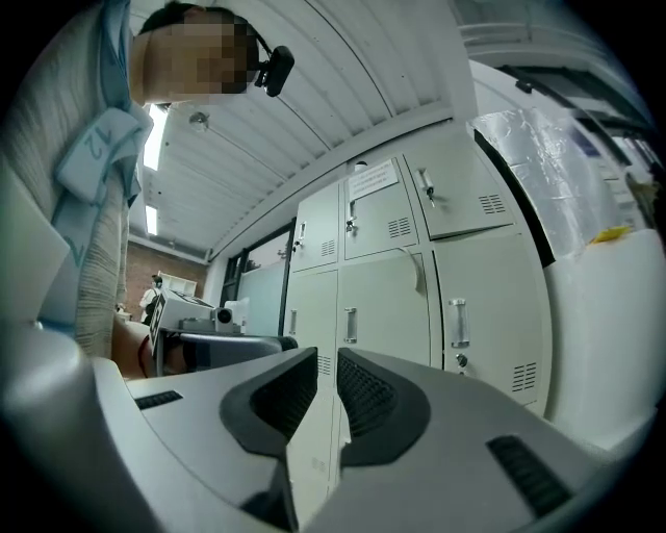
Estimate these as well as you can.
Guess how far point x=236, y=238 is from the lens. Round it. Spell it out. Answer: nine feet
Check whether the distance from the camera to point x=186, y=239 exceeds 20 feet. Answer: no
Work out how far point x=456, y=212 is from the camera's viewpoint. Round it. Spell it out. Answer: one foot
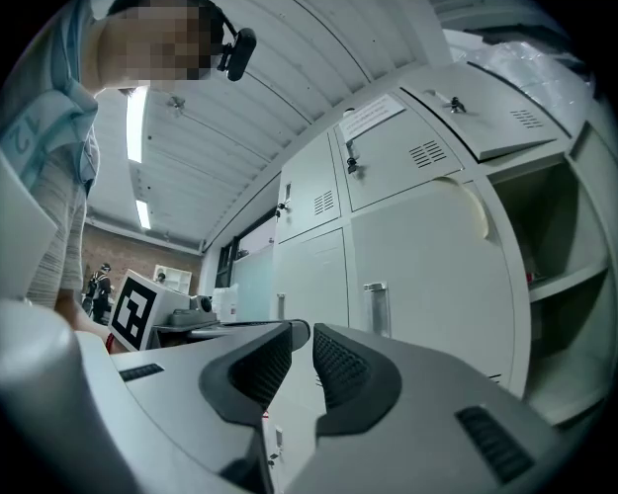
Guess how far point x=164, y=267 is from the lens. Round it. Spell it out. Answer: ten feet
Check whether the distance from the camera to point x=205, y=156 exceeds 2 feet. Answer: yes
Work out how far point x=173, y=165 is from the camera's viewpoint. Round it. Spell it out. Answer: five feet
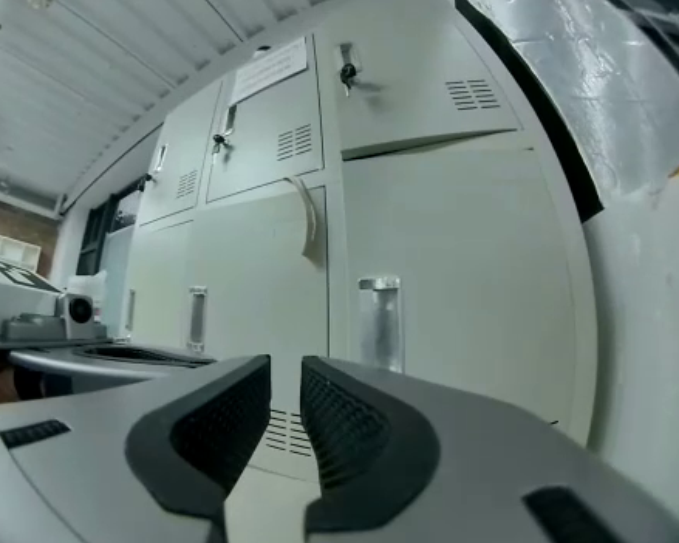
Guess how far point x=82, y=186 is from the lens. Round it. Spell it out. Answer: six feet
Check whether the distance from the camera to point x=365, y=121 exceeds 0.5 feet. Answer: yes
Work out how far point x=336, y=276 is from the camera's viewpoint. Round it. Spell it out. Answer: one foot
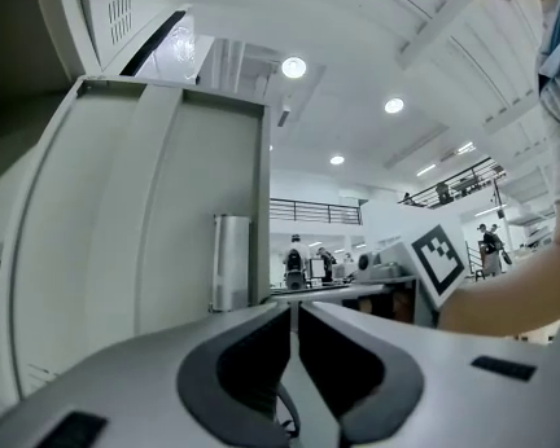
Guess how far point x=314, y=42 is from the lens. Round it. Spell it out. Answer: three feet
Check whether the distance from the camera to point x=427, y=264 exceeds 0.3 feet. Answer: yes
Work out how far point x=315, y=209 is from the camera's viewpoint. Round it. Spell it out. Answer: twenty-three feet
